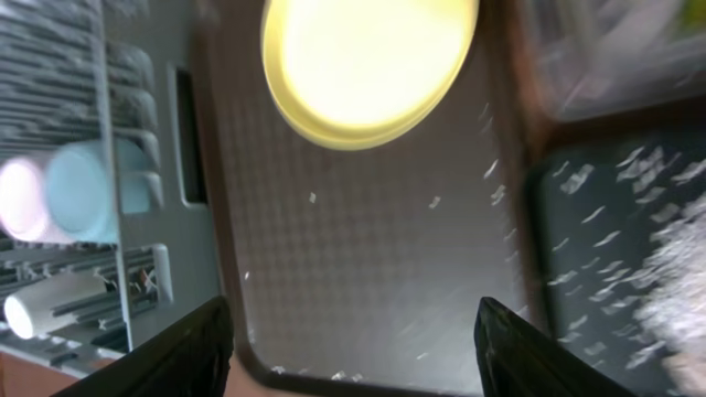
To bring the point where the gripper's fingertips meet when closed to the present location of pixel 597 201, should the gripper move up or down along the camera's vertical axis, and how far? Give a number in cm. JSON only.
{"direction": "up", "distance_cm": 3.2}

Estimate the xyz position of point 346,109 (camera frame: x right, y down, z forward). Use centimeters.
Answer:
(-0.2, -7.5, 30.6)

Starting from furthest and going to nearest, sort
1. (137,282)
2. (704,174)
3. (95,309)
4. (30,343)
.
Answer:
1. (30,343)
2. (95,309)
3. (137,282)
4. (704,174)

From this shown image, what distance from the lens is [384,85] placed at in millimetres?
288

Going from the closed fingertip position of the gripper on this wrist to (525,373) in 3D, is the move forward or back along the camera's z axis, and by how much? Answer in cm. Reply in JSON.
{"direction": "back", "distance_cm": 2.7}

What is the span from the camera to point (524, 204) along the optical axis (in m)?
0.25

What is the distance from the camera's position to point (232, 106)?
372 millimetres

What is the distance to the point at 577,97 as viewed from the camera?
227mm

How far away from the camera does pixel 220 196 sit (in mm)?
384

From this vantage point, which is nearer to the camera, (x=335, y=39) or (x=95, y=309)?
(x=335, y=39)

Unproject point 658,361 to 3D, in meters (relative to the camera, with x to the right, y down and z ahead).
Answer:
(0.189, 0.101, 0.217)

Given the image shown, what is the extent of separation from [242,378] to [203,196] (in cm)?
19.8

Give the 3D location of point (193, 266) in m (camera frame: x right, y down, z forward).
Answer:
(-0.164, 0.073, 0.375)

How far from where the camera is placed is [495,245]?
0.26 m

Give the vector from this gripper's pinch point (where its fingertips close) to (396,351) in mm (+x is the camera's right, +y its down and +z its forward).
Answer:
(40, 95, 206)

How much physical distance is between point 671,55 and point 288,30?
274 mm

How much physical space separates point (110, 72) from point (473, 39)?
12.33 inches

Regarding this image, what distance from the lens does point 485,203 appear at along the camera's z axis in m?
0.26

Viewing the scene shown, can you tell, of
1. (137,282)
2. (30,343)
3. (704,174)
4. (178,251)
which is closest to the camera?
(704,174)

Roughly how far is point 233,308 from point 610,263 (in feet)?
1.12

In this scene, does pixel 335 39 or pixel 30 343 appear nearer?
pixel 335 39

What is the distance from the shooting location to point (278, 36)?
0.32m

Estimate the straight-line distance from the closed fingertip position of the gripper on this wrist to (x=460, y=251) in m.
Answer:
0.19

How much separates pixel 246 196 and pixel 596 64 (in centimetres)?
31.0

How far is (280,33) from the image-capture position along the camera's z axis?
1.058 ft

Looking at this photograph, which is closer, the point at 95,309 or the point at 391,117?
the point at 391,117

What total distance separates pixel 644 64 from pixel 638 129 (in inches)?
1.47
